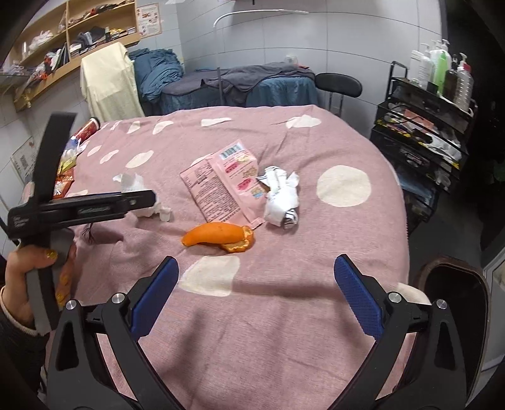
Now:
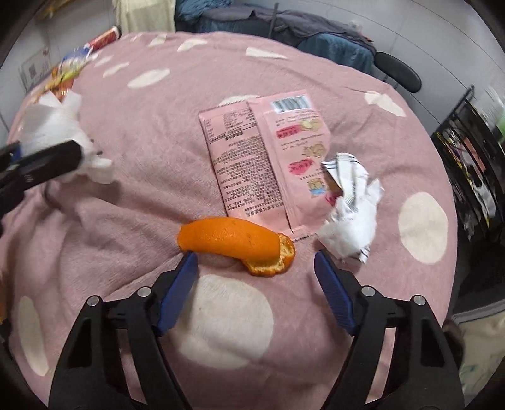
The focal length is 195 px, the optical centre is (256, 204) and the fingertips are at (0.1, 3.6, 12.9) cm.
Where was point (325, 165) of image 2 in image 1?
[259, 178]
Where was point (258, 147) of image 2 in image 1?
[217, 182]
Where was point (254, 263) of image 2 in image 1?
[229, 245]
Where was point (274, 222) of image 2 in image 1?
[238, 221]
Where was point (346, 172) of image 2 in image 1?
[271, 177]
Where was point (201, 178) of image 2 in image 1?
[190, 209]
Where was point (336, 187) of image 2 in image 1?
[268, 188]
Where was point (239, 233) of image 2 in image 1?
[214, 227]
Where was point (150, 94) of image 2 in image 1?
[145, 170]
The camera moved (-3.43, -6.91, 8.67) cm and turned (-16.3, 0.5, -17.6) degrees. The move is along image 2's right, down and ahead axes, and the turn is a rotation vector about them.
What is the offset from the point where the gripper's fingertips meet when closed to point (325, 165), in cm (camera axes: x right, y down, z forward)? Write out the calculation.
Same point in image 1: (259, 178)
Lens distortion: too large to triangulate
Depth by eye ≈ 14.8 cm
Right of the camera ≈ 5.6 cm
Down from the camera ≈ -3.1 cm
Offset = (right, down, depth) - fingertips = (5.6, -3.1, 14.8) - (0.1, 3.6, 12.9) = (5.5, -6.7, 1.9) cm
Between the fingers? no
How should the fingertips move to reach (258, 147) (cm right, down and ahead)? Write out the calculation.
Same point in image 1: (217, 182)
Lens distortion: small
Without the rotation = (217, 182) rotated by (16.3, -0.5, 17.6) degrees = (230, 111)
Parallax in y = 111 - 147 = -36 px
Pixels from centre = 111 - 204 = -93 px
Depth = (focal length × move down - pixels from centre × move ahead) / parallax = (195 × (-6.91) - (-93) × 8.67) / (-36) = (-1347.45 - (-806.31)) / (-36) = -541.14 / (-36) = 15.0 cm
Right of the camera = (x - centre x) × depth / focal length = (258 - 256) × 15.0 / 195 = 0.2 cm
Down from the camera = (y - centre y) × depth / focal length = (147 - 204) × 15.0 / 195 = -4.4 cm
Offset = (right, down, depth) - fingertips = (0.2, -4.4, 15.0) - (0.1, 3.6, 12.9) = (0.1, -8.0, 2.1) cm
Between the fingers? no
